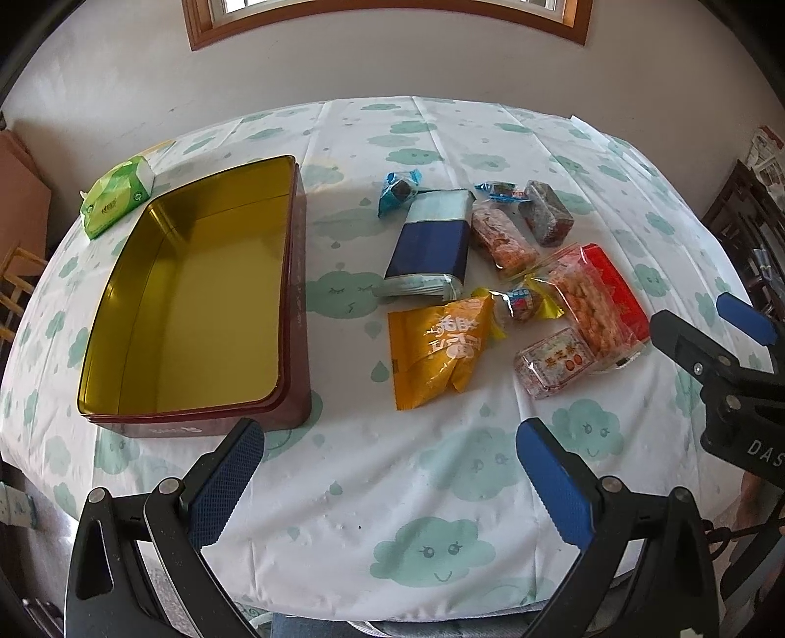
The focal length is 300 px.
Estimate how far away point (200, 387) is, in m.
0.185
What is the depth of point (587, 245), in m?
0.238
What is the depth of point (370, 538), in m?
0.140
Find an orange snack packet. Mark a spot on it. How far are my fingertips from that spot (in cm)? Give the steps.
Where the fingertips would meet: at (390, 412), depth ~ 13.1 cm
Orange snack packet: at (437, 344), depth ~ 17.0 cm
Forward = object depth - fingertip depth = 17.0 - 13.1 = 3.9 cm
Right of the fingertips ~ 2.7 cm
Down from the fingertips ~ -2.9 cm
Straight-line distance = sqrt(forward**2 + right**2 + down**2) = sqrt(3.9**2 + 2.7**2 + (-2.9)**2) = 5.6 cm
